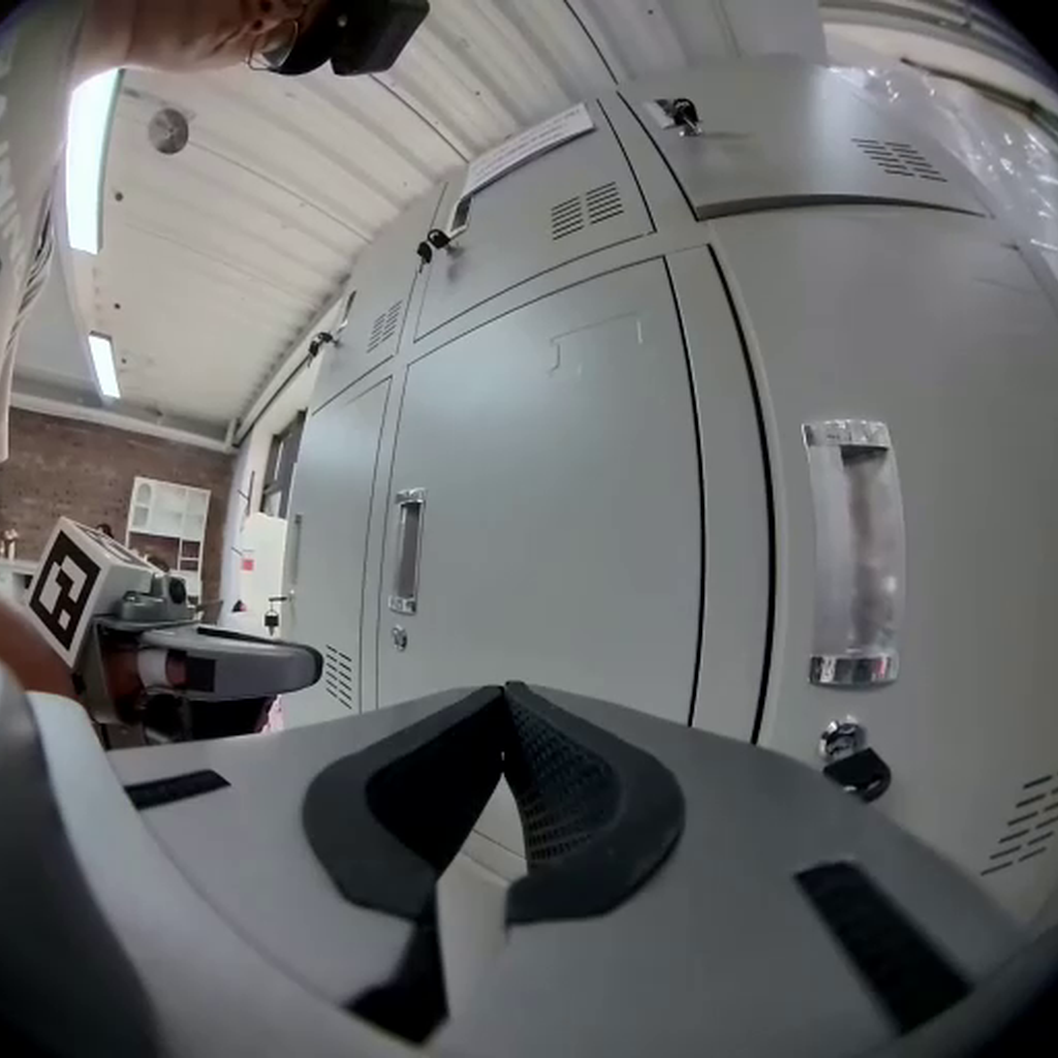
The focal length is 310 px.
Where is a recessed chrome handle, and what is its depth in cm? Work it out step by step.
Location: (410, 501)
Opposite edges: (403, 612), (410, 491)
Apparent size = √((410 - 403)² + (612 - 491)²) = 121 px
Physical size ≈ 10.5 cm
Distance from the camera = focal length · physical size / apparent size = 310 · 10.5 / 121 = 26.9 cm
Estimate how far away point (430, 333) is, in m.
0.292
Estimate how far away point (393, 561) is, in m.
0.273
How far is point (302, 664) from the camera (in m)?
0.160
